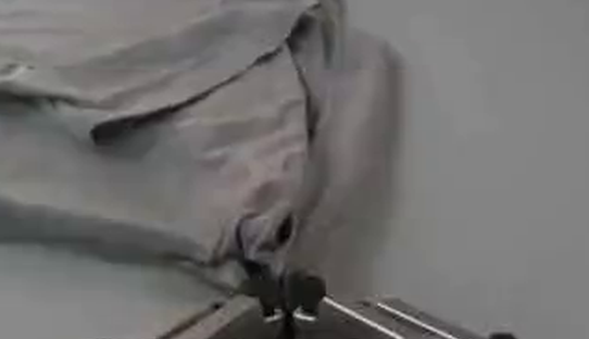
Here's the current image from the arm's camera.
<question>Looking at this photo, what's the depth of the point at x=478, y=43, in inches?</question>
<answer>16.0</answer>
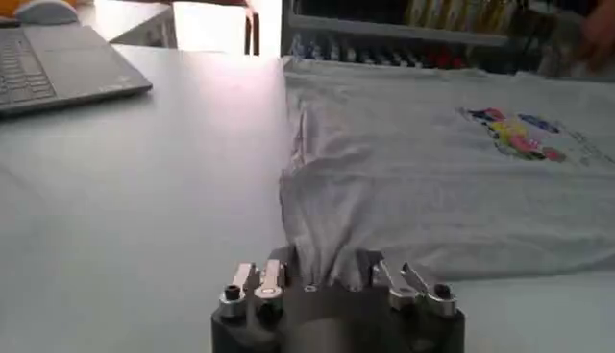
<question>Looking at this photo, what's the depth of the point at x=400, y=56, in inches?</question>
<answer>52.4</answer>
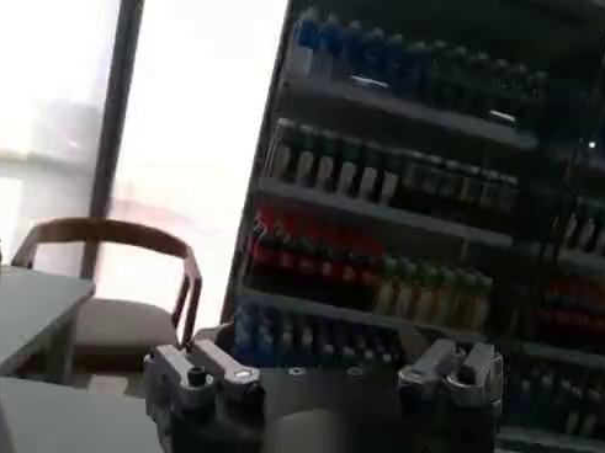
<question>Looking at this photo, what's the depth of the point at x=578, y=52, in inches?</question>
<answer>53.9</answer>
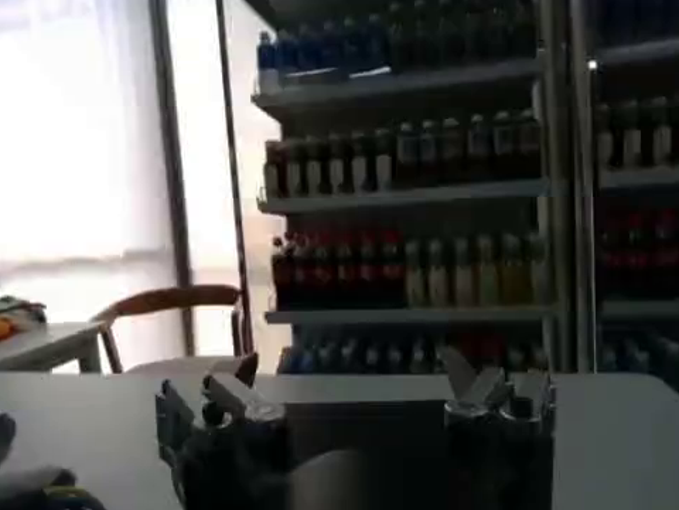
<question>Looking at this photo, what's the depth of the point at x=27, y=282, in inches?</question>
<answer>99.2</answer>
